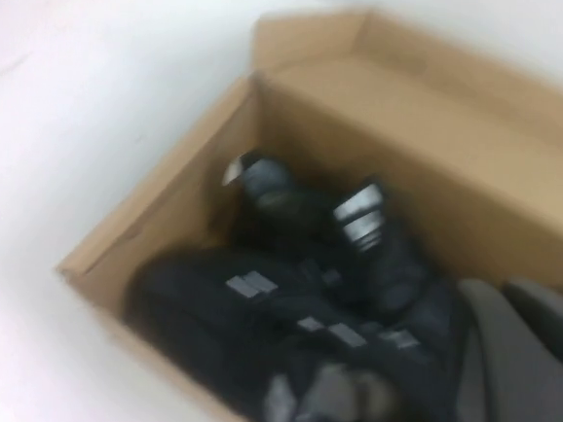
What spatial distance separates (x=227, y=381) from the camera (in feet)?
1.235

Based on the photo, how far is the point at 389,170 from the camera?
0.453 m

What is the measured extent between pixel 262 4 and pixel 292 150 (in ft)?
0.903

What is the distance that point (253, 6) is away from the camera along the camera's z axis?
70.1 cm

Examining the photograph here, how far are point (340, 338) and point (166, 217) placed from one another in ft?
0.542

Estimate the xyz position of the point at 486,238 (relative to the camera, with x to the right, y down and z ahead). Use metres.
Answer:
(0.152, 0.021, 0.443)

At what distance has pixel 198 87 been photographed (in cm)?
63.7

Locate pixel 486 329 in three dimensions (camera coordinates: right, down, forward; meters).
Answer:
(0.031, 0.018, 0.091)

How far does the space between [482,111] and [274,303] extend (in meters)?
0.310

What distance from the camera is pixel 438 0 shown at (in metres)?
0.622

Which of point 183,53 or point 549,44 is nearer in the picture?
point 549,44

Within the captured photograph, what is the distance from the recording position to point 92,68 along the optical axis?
655mm

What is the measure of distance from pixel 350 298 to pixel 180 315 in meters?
0.124

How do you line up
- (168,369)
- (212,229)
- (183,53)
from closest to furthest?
(168,369) < (212,229) < (183,53)

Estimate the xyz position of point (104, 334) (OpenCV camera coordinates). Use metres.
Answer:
(-0.149, 0.105, 0.493)

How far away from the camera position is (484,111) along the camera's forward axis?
585 millimetres

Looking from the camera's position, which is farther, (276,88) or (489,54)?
(489,54)

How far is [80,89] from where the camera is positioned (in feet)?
2.094

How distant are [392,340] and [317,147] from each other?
0.170 metres

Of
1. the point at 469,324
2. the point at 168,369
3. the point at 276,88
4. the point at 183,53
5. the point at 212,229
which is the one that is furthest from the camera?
the point at 183,53

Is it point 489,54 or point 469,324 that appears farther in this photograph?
point 489,54

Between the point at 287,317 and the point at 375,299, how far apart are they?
0.224ft

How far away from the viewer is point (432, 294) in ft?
1.429
